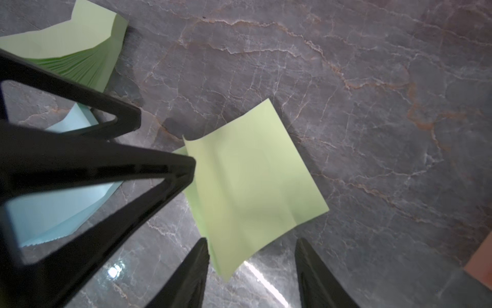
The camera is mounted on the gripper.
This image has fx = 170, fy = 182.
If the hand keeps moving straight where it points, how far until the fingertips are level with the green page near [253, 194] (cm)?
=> 3.7
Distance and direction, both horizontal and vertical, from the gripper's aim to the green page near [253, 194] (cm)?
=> 0.2 to the right; 0.5 up
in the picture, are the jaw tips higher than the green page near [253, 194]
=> no
